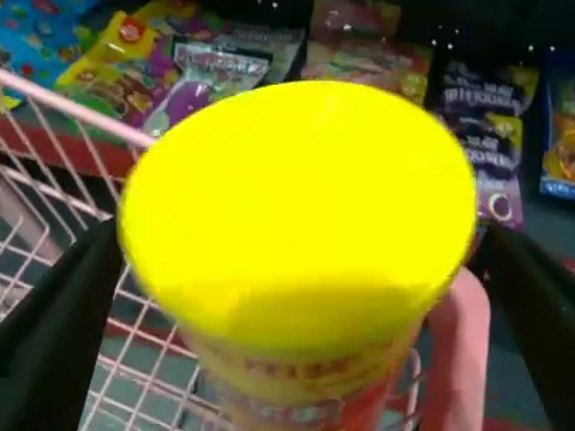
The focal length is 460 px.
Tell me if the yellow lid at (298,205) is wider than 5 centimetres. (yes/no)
Yes

